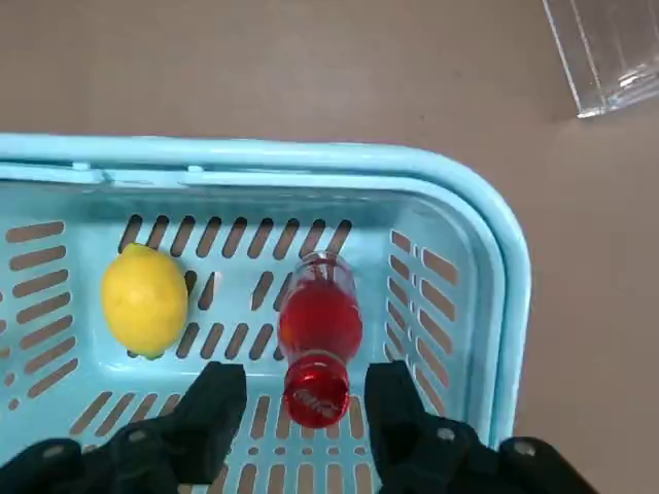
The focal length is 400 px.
The estimated width of the yellow fruit is 0.075 m.
Depth comparison of the yellow fruit and the red drink bottle: the farther is the yellow fruit.
The blue basket has a depth from the camera of 0.162 m.
